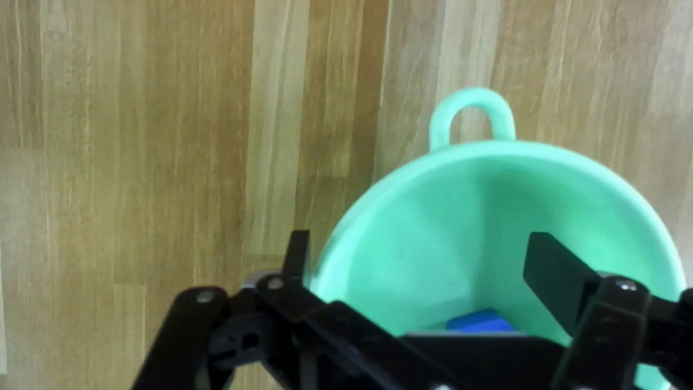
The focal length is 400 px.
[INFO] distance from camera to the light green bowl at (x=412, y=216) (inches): 8.5
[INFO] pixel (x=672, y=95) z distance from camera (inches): 8.1
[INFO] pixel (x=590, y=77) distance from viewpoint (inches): 8.0
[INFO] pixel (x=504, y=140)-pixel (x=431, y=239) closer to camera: pixel (x=504, y=140)
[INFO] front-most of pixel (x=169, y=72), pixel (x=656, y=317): pixel (x=656, y=317)
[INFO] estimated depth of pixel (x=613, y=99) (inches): 8.1
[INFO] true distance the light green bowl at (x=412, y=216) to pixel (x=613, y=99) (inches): 4.7
